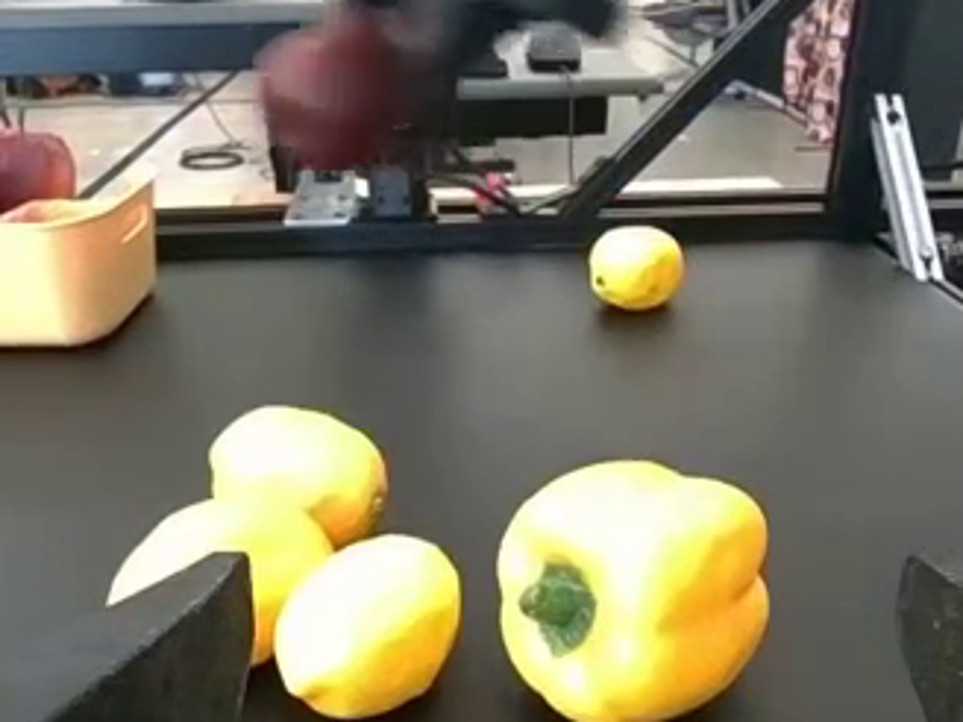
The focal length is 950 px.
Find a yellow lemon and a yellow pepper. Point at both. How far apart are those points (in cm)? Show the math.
Yellow lemon: at (374, 609), depth: about 28.8 cm
Yellow pepper: at (635, 547), depth: about 27.9 cm
Difference in the image plane: about 8.0 cm
Depth difference = 28.8 - 27.9 = 0.9 cm
Total distance = sqrt(difference in the image plane^2 + depth difference^2) = sqrt(8.0^2 + 0.9^2) = 8.1 cm
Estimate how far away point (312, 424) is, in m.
0.371
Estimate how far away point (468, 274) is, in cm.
68.0
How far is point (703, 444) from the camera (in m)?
0.469
